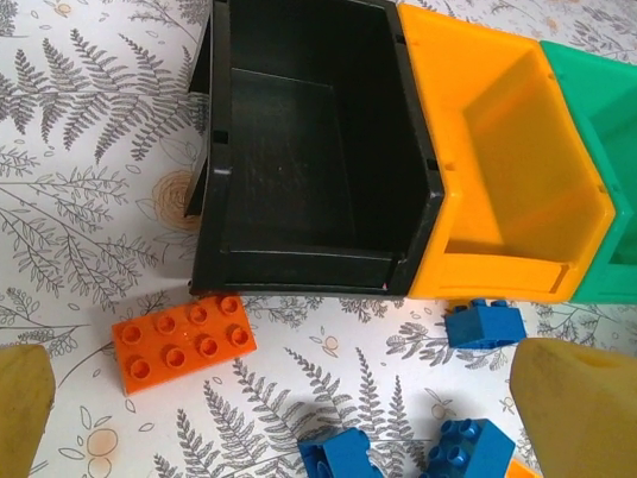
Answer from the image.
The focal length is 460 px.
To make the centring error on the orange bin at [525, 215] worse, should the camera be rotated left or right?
left
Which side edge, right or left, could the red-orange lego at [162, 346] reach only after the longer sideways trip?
right
